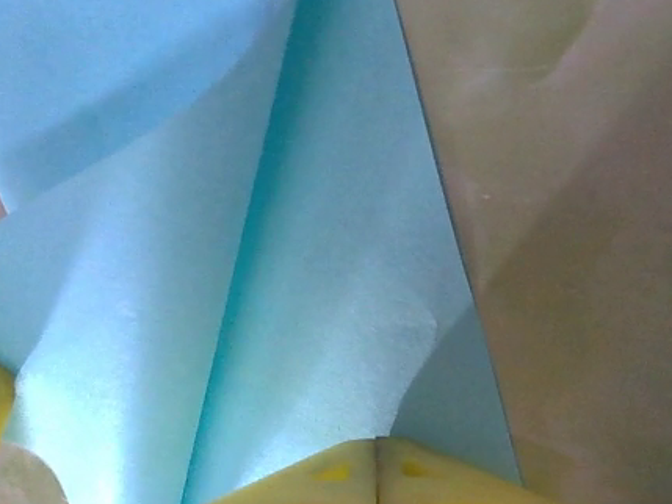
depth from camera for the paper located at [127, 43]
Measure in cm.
Roughly 9.4 centimeters.

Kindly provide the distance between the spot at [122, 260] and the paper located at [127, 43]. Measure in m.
Roughly 0.034 meters.

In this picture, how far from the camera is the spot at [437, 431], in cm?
Roughly 8.7 centimeters.

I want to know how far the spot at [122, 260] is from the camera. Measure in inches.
Roughly 3.9 inches.

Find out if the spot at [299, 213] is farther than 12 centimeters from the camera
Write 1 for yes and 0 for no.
0

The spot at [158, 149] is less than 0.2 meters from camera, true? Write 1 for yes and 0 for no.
1

